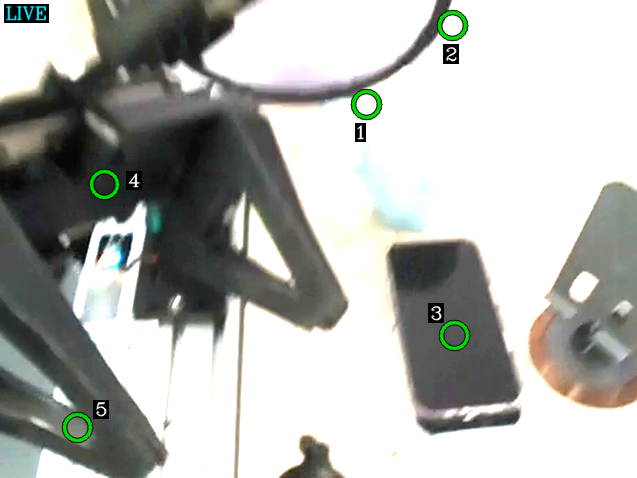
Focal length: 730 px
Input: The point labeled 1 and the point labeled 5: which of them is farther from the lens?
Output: the point labeled 1
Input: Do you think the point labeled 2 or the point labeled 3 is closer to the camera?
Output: the point labeled 3
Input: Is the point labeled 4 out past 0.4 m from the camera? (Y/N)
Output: N
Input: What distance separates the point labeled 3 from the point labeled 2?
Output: about 0.368 m
